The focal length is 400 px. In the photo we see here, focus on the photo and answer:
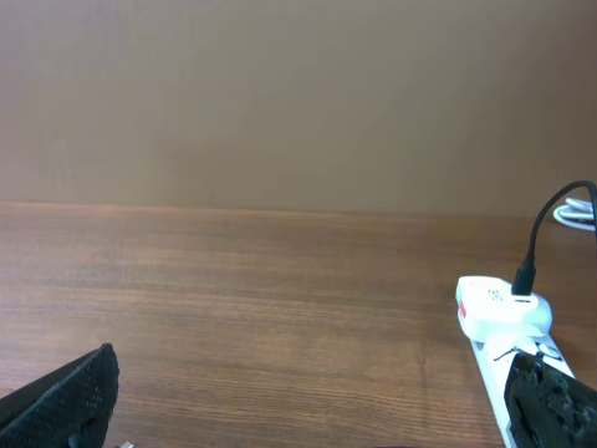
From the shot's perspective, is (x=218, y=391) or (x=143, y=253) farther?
(x=143, y=253)

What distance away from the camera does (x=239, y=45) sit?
0.553 m

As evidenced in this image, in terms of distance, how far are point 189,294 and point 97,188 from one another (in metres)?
0.343

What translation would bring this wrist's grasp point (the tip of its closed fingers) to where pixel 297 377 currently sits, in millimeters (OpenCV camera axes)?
(-4, 93, 240)

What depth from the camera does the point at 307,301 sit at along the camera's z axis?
16.94 inches

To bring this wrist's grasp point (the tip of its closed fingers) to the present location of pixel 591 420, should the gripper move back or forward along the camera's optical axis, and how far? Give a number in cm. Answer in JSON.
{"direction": "back", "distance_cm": 2.9}

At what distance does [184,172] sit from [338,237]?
0.883 feet

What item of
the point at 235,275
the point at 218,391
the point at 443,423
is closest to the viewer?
the point at 443,423

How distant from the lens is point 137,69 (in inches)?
22.99

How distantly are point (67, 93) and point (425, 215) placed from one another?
57.4cm

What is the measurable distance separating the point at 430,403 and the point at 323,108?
0.411 metres

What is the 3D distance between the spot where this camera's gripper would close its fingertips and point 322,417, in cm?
23.2

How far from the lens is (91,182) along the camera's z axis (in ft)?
2.212

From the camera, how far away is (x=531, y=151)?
566 millimetres

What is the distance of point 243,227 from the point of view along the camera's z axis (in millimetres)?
600

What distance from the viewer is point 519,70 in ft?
1.713

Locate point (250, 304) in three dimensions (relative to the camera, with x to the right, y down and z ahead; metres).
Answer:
(-0.050, 0.085, 0.428)

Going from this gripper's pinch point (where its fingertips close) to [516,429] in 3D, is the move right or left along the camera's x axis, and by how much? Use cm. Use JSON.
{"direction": "right", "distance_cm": 4.6}

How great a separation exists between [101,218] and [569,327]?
24.99 inches

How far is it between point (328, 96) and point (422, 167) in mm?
173

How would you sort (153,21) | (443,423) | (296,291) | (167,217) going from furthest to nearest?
(167,217) > (153,21) > (296,291) > (443,423)

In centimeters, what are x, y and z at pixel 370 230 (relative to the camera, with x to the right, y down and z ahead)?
(10.4, 1.0, 58.0)

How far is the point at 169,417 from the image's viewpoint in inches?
11.93

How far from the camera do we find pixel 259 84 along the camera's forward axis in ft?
1.876

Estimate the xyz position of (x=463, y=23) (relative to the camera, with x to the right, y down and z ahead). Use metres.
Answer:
(0.212, -0.258, 0.506)

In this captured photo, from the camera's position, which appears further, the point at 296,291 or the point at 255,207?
the point at 255,207

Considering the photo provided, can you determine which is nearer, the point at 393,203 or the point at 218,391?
the point at 218,391
